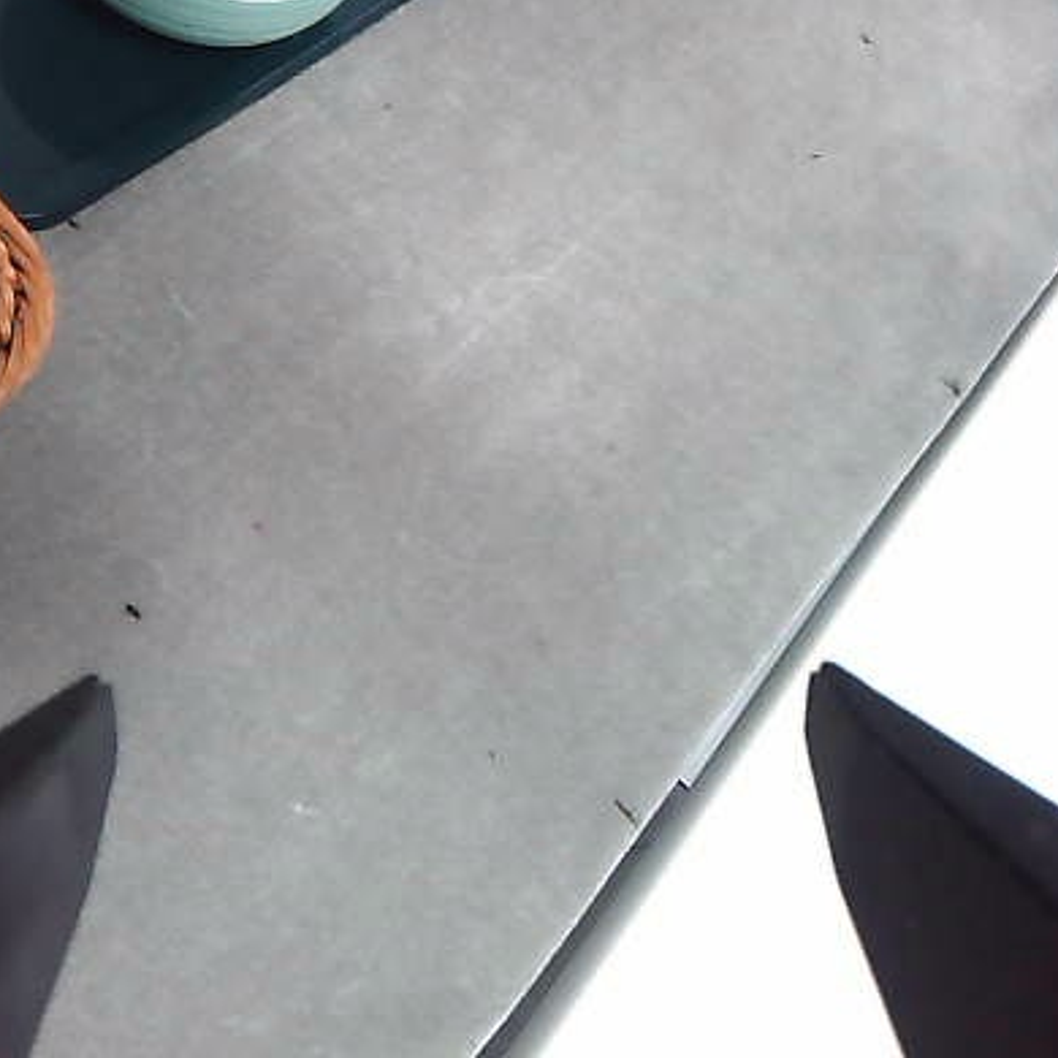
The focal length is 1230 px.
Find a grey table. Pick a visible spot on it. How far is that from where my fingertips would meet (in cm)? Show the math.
Where the fingertips would meet: at (475, 704), depth ≈ 12.3 cm
Grey table: at (606, 351), depth ≈ 43.1 cm
Forward = object depth - fingertip depth = 43.1 - 12.3 = 30.8 cm
Right of the fingertips ≈ 4.8 cm
Down from the fingertips ≈ -5.0 cm
Total distance = √(forward² + right² + down²) = √(30.8² + 4.8² + (-5.0)²) = 31.6 cm
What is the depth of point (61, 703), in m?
0.113
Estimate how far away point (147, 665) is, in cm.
34.3
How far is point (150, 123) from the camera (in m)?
0.400
